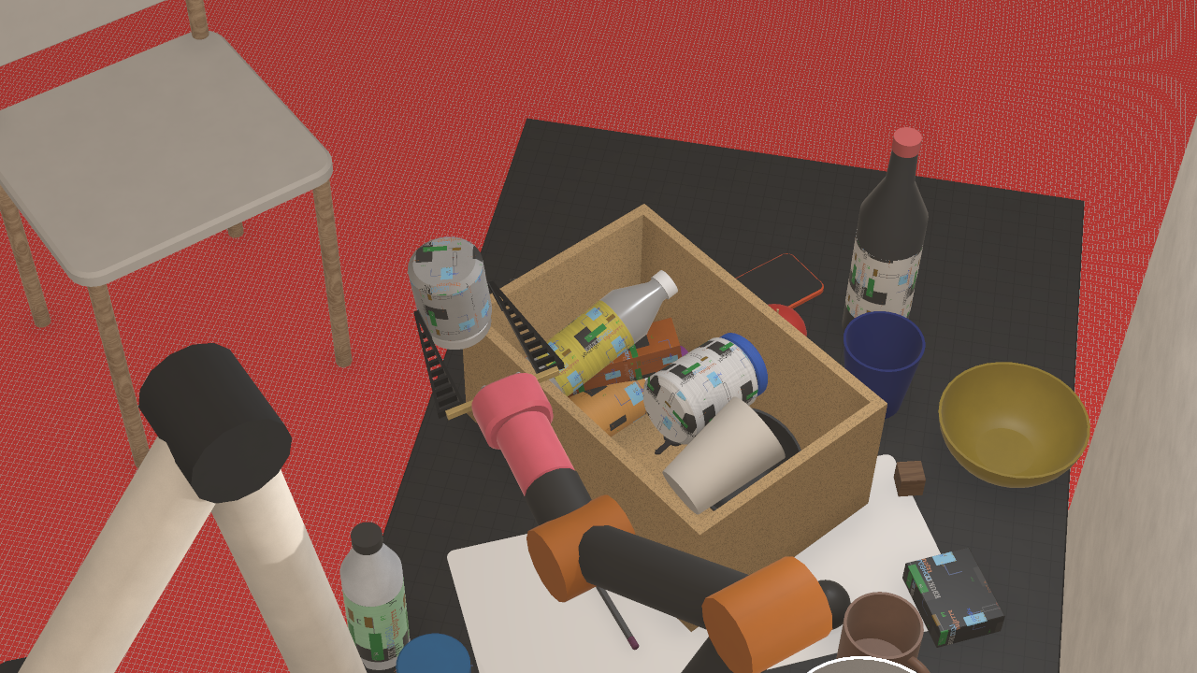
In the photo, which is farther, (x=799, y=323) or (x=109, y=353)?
(x=109, y=353)

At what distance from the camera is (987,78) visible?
382.1 centimetres

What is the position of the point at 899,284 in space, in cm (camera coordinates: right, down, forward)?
(33.9, -5.9, 217.6)

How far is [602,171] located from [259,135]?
2.537 ft

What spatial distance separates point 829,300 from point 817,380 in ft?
0.937

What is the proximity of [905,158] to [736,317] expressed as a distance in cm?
25.0

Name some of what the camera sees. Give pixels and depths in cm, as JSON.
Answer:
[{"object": "jar", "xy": [451, 292], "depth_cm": 181.0}]

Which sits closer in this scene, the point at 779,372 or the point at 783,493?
the point at 783,493

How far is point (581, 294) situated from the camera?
217.2 cm

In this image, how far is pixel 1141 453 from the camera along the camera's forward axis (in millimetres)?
2316

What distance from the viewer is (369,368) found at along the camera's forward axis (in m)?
3.293

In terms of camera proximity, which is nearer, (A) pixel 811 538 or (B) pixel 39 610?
(A) pixel 811 538

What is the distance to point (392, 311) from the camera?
3.381 metres

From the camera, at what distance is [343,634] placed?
5.145 ft

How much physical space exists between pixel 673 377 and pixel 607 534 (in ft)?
1.229

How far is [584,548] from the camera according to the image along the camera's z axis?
64.51 inches

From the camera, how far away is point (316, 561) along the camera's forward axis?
1.491 m

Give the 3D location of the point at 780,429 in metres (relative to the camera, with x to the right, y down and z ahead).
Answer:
(0.196, 0.100, 2.076)
